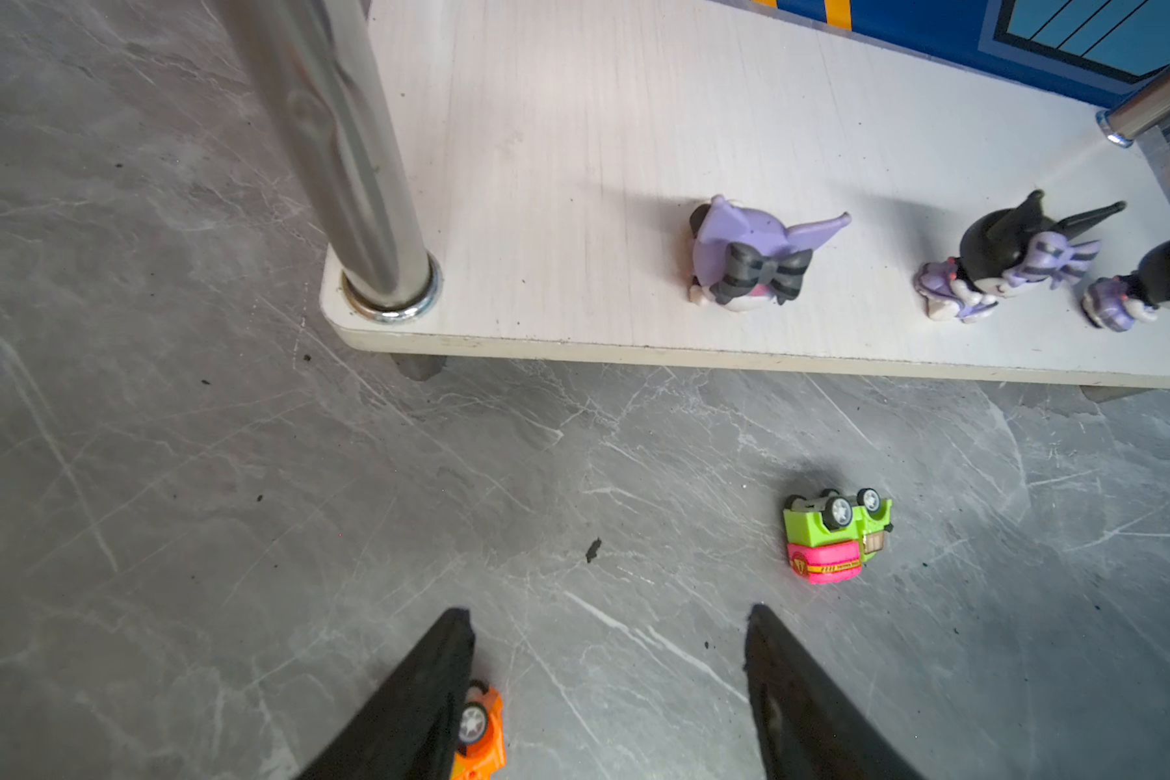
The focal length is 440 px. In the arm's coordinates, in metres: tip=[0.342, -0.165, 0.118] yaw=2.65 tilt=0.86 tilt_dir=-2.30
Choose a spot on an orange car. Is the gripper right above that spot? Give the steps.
Orange car: pixel (483, 754)
Where the gripper would land: (541, 598)
Gap right in the image ≈ -0.021 m
Gap up in the image ≈ -0.042 m
Image right, in the arm's axes = (cos(yaw), sin(yaw)) = (cos(2.65), sin(2.65)) = (-0.882, 0.472)
Image up, in the arm's axes = (-sin(yaw), cos(yaw)) = (-0.472, -0.882)
Move = gap right × image right + gap up × image up = -0.021 × (-0.882, 0.472) + (-0.042) × (-0.472, -0.882) = (0.038, 0.027) m
New position = tip + move = (0.342, -0.165) + (0.038, 0.027) = (0.380, -0.138) m
Length of the move = √(0.038² + 0.027²) = 0.047 m
Lined up (within 0.02 m)? 0.047 ≥ 0.02, so no
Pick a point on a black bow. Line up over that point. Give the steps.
Black bow: pixel (751, 269)
Where the gripper would land: (541, 598)
Gap right in the image ≈ 0.050 m
Gap up in the image ≈ 0.096 m
Image right, in the arm's axes = (cos(yaw), sin(yaw)) = (cos(2.65), sin(2.65)) = (-0.882, 0.472)
Image up, in the arm's axes = (-sin(yaw), cos(yaw)) = (-0.472, -0.882)
Move = gap right × image right + gap up × image up = 0.050 × (-0.882, 0.472) + 0.096 × (-0.472, -0.882) = (-0.089, -0.061) m
New position = tip + move = (0.342, -0.165) + (-0.089, -0.061) = (0.253, -0.226) m
Length of the move = √((-0.089)² + (-0.061)²) = 0.108 m
Already lined up (within 0.02 m)? 0.108 ≥ 0.02, so no
